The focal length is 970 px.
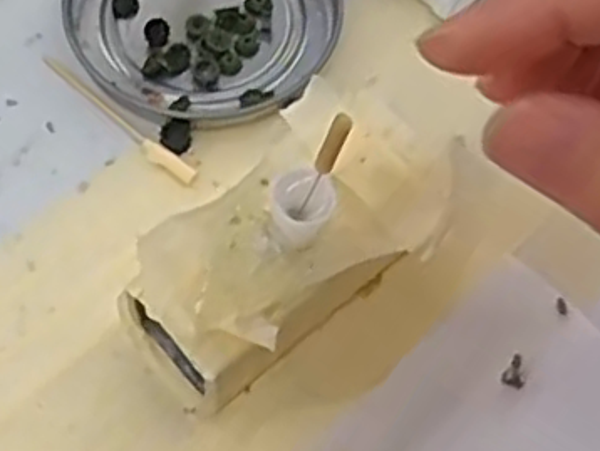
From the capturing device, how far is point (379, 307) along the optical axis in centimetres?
25.0

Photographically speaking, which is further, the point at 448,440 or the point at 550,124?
the point at 448,440

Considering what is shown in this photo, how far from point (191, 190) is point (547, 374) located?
0.103 m

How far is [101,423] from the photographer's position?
0.770 feet

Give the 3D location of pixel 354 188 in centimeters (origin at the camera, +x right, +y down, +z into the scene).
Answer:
(1.3, -0.9, 23.0)

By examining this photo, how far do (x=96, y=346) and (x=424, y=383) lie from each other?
3.25 inches

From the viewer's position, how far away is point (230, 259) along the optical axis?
0.221 m

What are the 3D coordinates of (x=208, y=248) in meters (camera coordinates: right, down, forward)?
(-0.021, 0.005, 0.220)

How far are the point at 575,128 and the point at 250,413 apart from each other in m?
0.114

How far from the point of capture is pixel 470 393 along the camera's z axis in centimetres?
24.6

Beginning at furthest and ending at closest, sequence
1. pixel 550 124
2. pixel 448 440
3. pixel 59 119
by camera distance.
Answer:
pixel 59 119, pixel 448 440, pixel 550 124

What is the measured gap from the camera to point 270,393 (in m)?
0.241

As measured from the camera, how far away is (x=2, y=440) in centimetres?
23.1

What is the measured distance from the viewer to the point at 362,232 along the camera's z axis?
226 millimetres

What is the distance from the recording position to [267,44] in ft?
0.932

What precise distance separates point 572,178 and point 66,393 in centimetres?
13.6

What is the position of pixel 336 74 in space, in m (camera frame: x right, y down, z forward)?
(0.010, -0.044, 0.284)

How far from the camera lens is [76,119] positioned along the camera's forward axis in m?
0.269

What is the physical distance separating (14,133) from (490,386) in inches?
5.67

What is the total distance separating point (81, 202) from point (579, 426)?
139 millimetres

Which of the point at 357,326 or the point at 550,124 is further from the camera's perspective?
the point at 357,326

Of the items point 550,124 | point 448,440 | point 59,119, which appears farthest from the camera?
point 59,119
